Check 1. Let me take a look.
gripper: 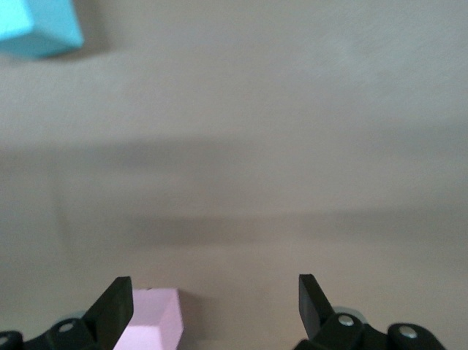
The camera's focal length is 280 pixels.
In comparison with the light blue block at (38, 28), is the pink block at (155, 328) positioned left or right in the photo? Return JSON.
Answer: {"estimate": "right"}
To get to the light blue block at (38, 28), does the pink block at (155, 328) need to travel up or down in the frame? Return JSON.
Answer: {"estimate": "up"}
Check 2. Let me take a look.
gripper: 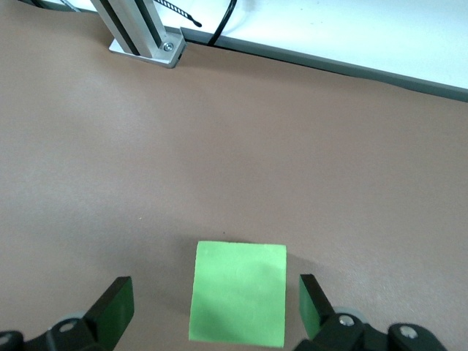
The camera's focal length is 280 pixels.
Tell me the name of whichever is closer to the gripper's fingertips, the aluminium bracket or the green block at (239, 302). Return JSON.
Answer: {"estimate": "green block"}
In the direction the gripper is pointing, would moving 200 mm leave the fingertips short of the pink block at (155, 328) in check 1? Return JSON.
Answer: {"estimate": false}
